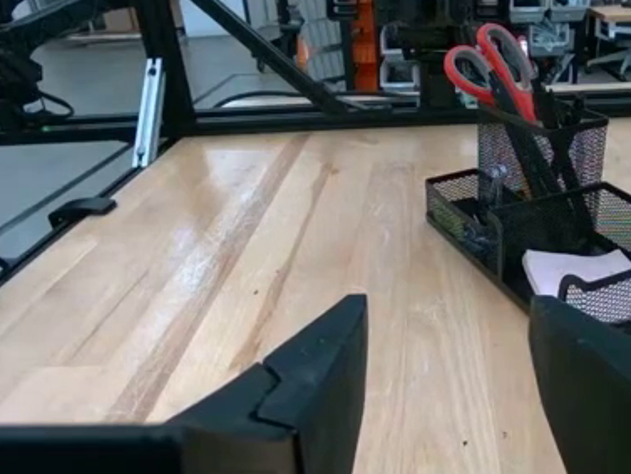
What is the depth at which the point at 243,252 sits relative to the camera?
46.6 centimetres

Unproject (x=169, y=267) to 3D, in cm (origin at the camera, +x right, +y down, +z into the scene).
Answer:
(-11.5, 2.4, 45.9)

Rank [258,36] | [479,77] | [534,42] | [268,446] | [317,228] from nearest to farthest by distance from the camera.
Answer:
[268,446] → [479,77] → [317,228] → [258,36] → [534,42]

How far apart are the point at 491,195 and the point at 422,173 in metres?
0.14

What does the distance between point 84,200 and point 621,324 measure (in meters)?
0.52

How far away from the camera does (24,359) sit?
14.93 inches

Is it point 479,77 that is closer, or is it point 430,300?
point 430,300

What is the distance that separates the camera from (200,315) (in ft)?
1.29

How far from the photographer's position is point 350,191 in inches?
21.66

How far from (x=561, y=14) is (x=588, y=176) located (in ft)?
6.14

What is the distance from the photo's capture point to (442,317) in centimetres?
35.3

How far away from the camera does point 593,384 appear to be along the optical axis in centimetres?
7.3

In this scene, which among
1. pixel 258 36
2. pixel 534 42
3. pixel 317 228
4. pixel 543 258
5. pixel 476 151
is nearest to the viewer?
pixel 543 258

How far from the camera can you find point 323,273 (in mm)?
419

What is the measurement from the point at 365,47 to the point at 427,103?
1.86m

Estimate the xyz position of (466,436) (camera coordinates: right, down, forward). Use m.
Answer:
(0.076, 0.100, 0.266)

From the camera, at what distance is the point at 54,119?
2.772ft

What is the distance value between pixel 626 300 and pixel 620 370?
0.888ft

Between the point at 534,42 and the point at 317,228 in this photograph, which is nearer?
the point at 317,228

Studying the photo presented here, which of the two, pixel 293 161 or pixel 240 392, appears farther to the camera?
pixel 293 161

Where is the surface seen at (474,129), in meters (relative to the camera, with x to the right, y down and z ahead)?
(0.205, -0.138, 0.674)

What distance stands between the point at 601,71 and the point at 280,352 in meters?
4.34

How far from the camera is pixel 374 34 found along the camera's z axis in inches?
91.65
